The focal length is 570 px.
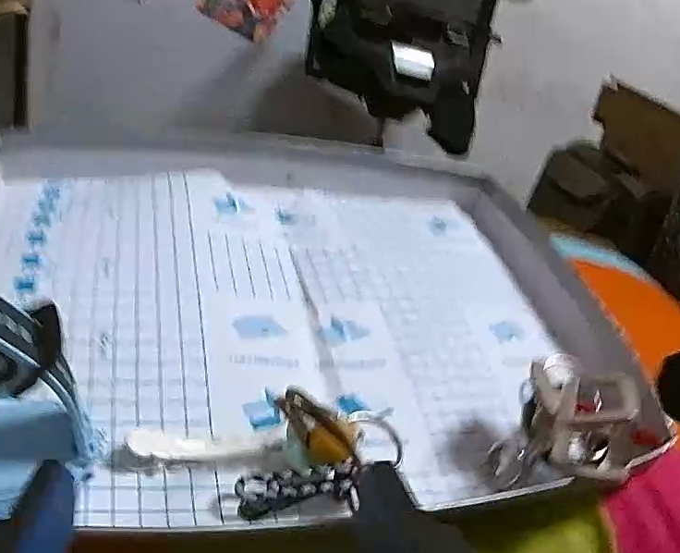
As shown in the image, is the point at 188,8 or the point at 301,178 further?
the point at 188,8

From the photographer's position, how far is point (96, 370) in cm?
21.0

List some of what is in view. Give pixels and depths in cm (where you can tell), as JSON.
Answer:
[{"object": "black-and-white patterned band", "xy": [291, 492]}, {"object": "yellow bead", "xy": [328, 436], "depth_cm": 20.4}, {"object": "gridded paper sheet", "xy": [188, 274], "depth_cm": 27.4}, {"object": "grey tray", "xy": [547, 255], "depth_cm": 35.3}, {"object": "light blue watch", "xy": [8, 436], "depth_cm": 16.2}]

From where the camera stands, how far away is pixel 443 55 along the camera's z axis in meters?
1.508

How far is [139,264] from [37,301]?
57 mm

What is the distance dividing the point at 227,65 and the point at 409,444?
192.2 cm

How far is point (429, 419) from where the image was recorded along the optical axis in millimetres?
248

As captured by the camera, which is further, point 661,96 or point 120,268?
point 661,96

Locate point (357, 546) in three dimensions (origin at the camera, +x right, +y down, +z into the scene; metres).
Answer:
(0.010, 0.102, 0.201)

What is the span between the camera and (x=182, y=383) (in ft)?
0.721

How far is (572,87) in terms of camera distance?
2.285 metres

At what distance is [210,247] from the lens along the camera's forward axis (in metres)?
0.295

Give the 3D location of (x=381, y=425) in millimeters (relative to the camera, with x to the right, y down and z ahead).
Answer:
(19, 63, 237)

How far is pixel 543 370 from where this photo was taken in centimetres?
23.4

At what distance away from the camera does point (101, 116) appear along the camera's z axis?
187.9cm

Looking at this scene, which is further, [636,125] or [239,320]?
[636,125]

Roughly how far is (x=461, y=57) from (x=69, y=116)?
53.48 inches

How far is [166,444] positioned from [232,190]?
190 millimetres
